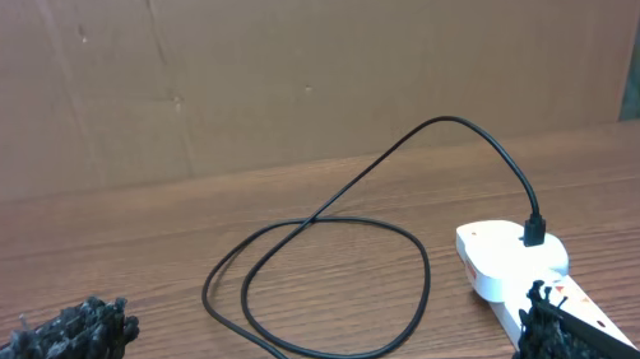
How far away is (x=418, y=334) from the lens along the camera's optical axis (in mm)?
318

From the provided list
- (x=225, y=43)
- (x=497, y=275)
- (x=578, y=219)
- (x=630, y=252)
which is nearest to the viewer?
(x=497, y=275)

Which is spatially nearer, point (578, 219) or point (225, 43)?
point (578, 219)

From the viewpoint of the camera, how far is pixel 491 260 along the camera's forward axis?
30.4cm

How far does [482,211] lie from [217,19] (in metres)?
0.416

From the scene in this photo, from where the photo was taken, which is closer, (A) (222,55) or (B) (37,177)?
(A) (222,55)

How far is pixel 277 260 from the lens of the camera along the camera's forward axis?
0.425 meters

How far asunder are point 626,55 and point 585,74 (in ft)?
0.199

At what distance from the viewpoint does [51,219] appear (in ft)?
1.894

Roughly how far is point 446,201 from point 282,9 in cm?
32.9

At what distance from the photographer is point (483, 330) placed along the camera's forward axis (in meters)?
0.312

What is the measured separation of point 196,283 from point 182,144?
0.916ft

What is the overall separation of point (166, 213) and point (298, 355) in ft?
1.022

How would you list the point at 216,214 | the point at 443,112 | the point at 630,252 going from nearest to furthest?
the point at 630,252, the point at 216,214, the point at 443,112

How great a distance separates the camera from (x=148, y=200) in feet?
1.940

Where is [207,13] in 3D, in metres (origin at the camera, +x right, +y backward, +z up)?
(-0.150, -0.548, 0.222)

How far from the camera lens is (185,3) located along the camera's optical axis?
0.542 m

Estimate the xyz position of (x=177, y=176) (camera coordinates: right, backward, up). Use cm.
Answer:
(-22.1, -64.8, 0.5)

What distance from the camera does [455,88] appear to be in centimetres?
60.2

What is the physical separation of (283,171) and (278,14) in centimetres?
22.1

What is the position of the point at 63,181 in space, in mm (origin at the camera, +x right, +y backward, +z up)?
(-398, -643, -3)

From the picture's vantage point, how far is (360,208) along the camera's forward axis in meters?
0.497

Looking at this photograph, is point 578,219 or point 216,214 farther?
point 216,214
